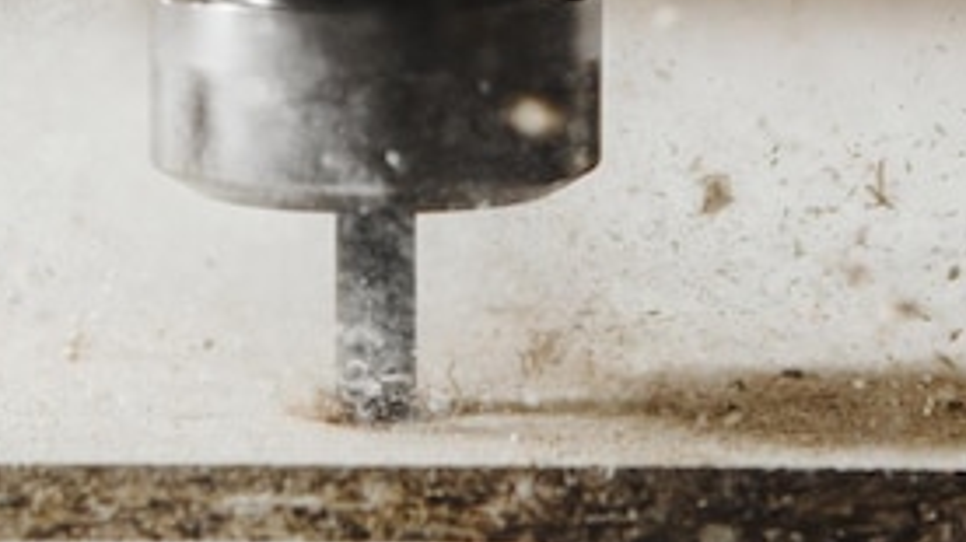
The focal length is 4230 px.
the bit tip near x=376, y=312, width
0.01 meters
